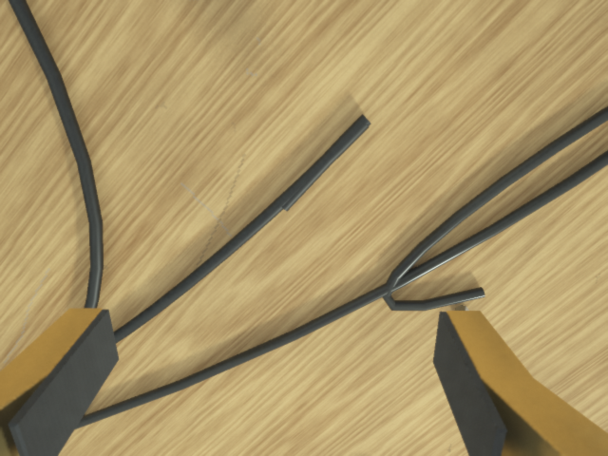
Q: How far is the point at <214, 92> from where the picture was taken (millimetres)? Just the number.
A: 126
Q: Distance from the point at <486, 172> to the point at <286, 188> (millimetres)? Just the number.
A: 64
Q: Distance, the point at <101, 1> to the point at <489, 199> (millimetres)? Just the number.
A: 127
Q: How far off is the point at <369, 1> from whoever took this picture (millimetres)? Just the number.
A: 119
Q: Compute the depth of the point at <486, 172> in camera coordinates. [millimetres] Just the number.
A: 137
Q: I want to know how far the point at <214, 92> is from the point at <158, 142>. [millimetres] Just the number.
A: 23
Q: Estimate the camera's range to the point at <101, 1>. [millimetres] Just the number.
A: 117
